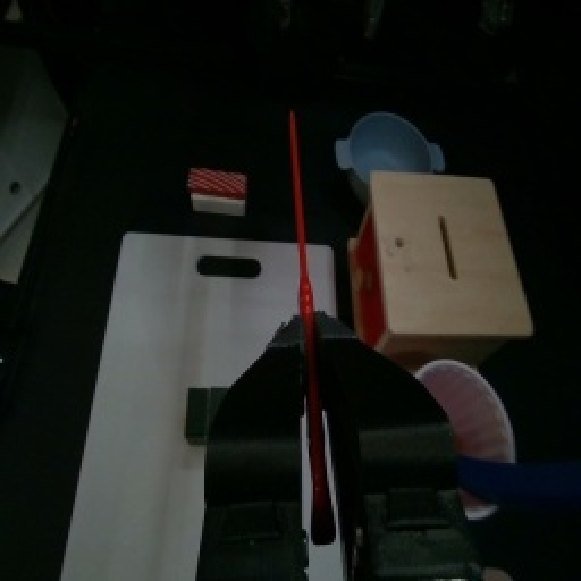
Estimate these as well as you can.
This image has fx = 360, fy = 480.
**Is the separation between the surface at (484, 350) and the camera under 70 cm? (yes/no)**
yes

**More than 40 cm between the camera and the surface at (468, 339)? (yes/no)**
no

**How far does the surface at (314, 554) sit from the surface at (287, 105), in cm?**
My estimate is 50.8 cm.

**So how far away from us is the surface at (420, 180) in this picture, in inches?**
About 15.9 in from the camera.

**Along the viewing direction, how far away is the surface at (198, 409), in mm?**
The surface at (198, 409) sits about 366 mm away.

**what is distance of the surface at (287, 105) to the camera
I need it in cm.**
The depth is 60.9 cm.

